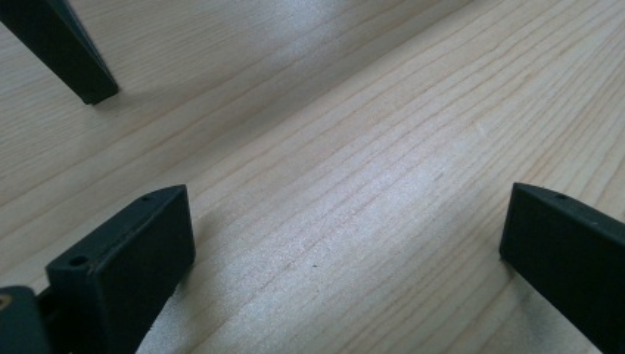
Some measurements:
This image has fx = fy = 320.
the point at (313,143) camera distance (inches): 5
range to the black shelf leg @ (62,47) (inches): 5
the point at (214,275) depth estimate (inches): 5
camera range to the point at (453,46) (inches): 7
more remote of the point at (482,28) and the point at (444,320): point at (482,28)
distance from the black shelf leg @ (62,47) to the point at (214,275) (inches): 4
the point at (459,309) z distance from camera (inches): 4
